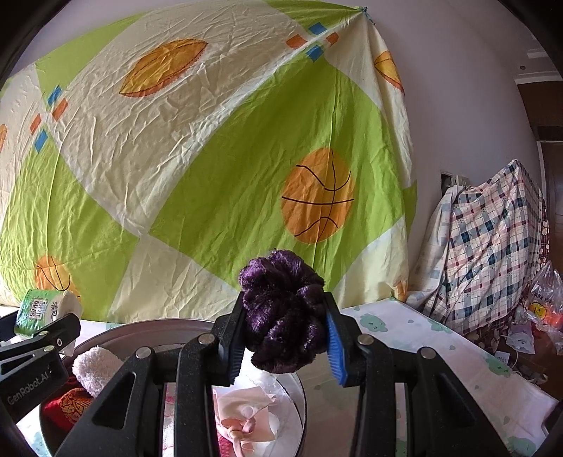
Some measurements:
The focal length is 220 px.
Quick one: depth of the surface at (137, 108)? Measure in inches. ~9.2 in
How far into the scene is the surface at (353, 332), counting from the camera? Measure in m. ~0.079 m
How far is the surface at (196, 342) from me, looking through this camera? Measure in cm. ~7.1 cm
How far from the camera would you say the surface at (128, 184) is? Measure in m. ~0.260 m
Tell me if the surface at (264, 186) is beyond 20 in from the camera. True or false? false
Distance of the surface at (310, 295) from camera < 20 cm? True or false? true
